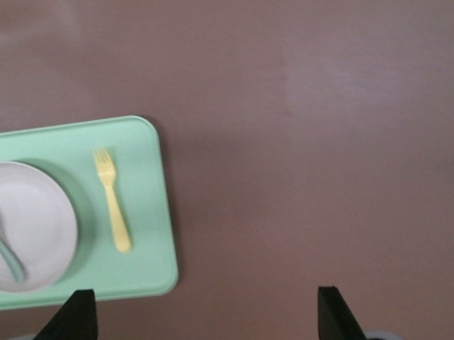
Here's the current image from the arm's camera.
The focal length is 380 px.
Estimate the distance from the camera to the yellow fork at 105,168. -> 54.9 centimetres
